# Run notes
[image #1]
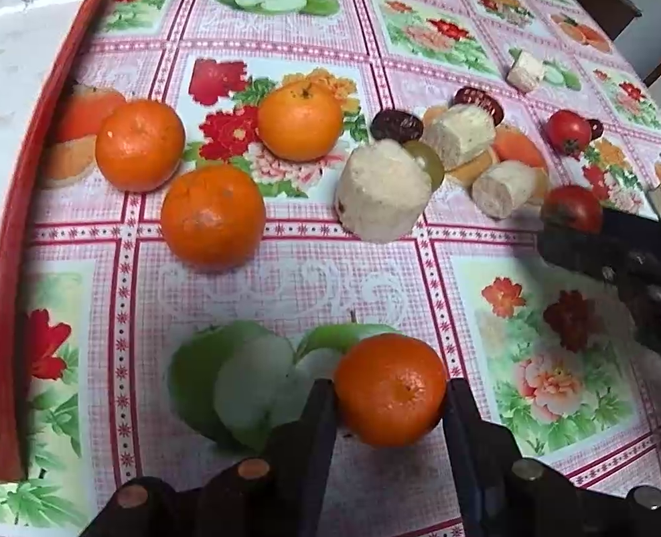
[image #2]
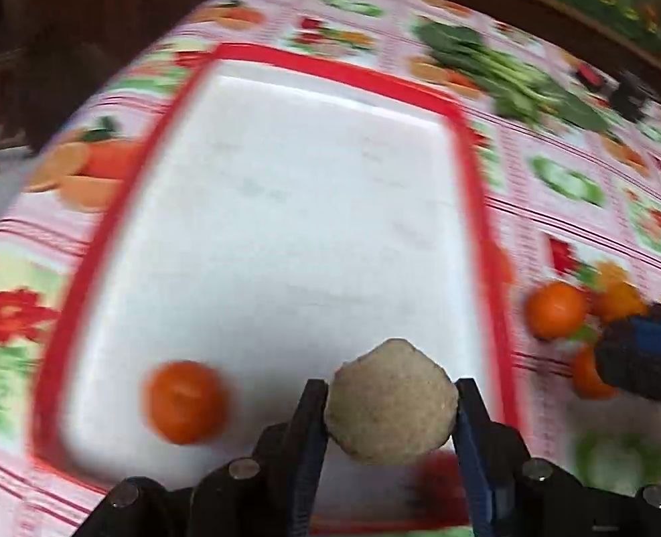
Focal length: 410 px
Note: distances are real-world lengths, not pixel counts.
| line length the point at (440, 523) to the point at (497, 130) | 327 mm |
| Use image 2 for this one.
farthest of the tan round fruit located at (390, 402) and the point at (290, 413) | the point at (290, 413) |
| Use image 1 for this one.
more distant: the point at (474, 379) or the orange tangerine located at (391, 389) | the point at (474, 379) |
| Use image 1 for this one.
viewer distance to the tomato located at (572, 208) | 154 mm |
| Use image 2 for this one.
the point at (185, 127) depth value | 258 mm |
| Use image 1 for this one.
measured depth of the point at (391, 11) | 270 mm |
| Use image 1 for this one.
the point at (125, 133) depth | 128 mm |
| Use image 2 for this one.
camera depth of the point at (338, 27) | 400 mm |
